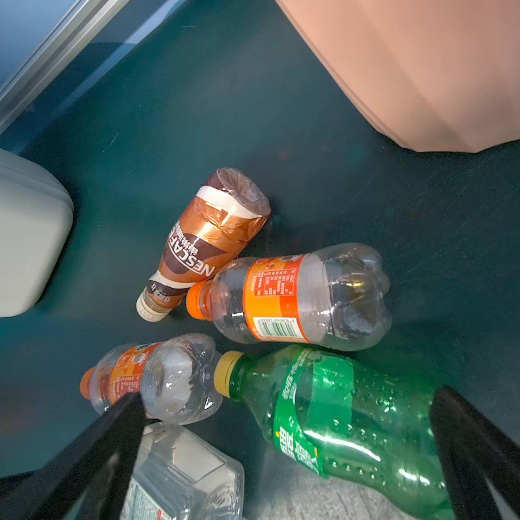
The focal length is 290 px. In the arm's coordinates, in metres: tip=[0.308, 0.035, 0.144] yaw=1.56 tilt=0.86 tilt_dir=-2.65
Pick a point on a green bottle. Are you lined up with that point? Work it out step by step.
Green bottle: pixel (340, 416)
Going straight down, the gripper lands at: (342, 373)
Error right in the picture: about 0.000 m
Error up in the picture: about -0.018 m
Picture right, in the arm's axes = (cos(yaw), sin(yaw)) = (cos(1.56), sin(1.56)) = (0.011, 1.000)
Picture up, in the arm's axes = (-sin(yaw), cos(yaw)) = (-1.000, 0.011)
Move = error right * picture right + error up * picture up = 0.000 * (0.011, 1.000) + (-0.018) * (-1.000, 0.011) = (0.018, 0.000) m
Goal = tip + move = (0.308, 0.035) + (0.018, 0.000) = (0.326, 0.035) m
Distance to move = sqrt(0.018^2 + 0.000^2) = 0.018 m
Lined up (within 0.02 m)? 0.018 < 0.02, so yes
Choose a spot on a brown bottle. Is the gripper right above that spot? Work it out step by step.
Brown bottle: pixel (224, 217)
Going straight down, the gripper lands at: (342, 373)
Error right in the picture: about -0.083 m
Error up in the picture: about 0.099 m
Picture right, in the arm's axes = (cos(yaw), sin(yaw)) = (cos(1.56), sin(1.56)) = (0.011, 1.000)
Picture up, in the arm's axes = (-sin(yaw), cos(yaw)) = (-1.000, 0.011)
Move = error right * picture right + error up * picture up = -0.083 * (0.011, 1.000) + 0.099 * (-1.000, 0.011) = (-0.100, -0.082) m
Goal = tip + move = (0.308, 0.035) + (-0.100, -0.082) = (0.208, -0.047) m
Distance to move = sqrt((-0.100)^2 + (-0.082)^2) = 0.129 m
Lined up (within 0.02 m)? 0.129 >= 0.02, so no
